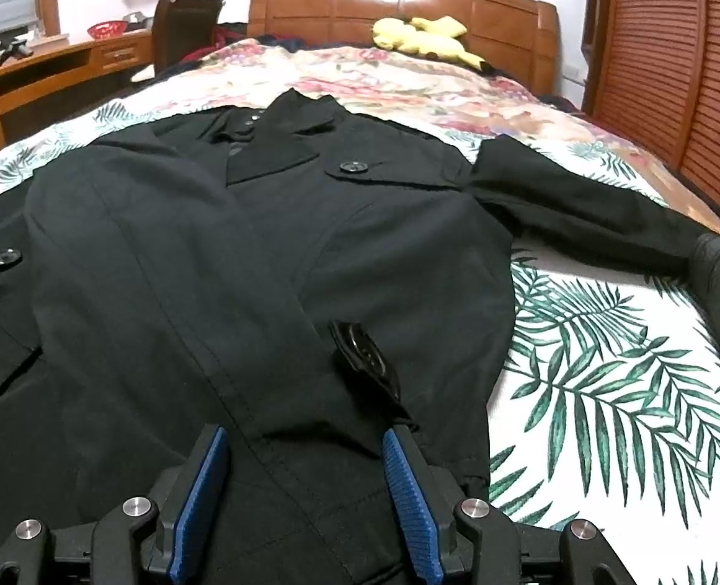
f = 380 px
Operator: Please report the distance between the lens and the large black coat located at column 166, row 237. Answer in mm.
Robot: I'd estimate 194 mm.
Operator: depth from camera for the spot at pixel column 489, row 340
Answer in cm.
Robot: Around 16.7 cm.
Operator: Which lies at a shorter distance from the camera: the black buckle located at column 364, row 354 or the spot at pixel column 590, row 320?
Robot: That would be the black buckle located at column 364, row 354.
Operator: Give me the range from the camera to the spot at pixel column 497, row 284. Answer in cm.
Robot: 20.6 cm.
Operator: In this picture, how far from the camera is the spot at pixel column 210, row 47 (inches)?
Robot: I'd say 52.2 in.
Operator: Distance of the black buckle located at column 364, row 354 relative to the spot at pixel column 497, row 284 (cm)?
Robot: Best guess: 11.0 cm.
